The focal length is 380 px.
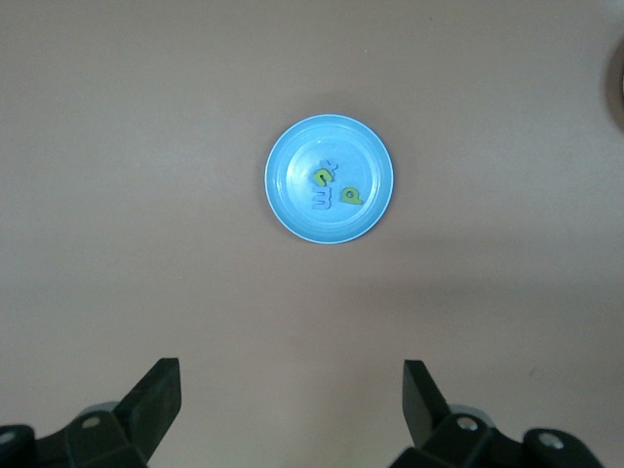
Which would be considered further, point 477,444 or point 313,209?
point 313,209

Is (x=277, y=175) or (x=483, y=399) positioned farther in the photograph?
(x=483, y=399)

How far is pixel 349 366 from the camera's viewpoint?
647 millimetres

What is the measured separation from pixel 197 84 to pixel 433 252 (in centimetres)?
46.5

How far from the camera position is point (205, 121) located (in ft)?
1.975

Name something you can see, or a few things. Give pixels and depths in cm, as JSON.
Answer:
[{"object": "blue plate", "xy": [292, 210], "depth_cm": 60.9}]

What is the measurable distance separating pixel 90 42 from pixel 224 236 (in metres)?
0.370

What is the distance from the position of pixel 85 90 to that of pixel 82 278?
0.310m

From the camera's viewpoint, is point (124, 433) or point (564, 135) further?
point (564, 135)

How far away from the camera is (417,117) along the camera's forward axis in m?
0.594

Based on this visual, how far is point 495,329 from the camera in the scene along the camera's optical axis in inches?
24.88

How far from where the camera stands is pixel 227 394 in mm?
659

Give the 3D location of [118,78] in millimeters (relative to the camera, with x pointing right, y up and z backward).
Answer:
(-313, 254, -597)

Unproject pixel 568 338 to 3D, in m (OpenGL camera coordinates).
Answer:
(0.428, -0.170, -0.631)

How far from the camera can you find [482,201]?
0.607 metres

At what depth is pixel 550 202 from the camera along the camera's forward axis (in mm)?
605

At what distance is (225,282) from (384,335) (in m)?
0.283

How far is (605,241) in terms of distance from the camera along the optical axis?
610 millimetres
